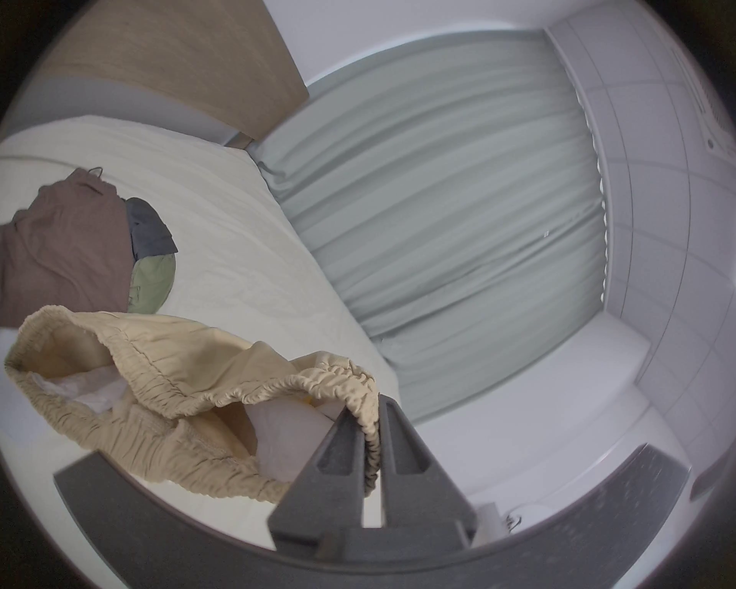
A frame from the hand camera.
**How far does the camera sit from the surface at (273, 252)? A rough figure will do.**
Roughly 30in.

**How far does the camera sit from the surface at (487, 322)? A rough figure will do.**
Roughly 56in.

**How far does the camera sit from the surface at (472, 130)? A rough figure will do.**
Roughly 35in.

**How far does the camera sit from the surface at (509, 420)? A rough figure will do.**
Roughly 59in.

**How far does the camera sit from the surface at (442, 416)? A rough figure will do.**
Roughly 72in.

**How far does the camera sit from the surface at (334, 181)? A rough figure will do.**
Roughly 41in.

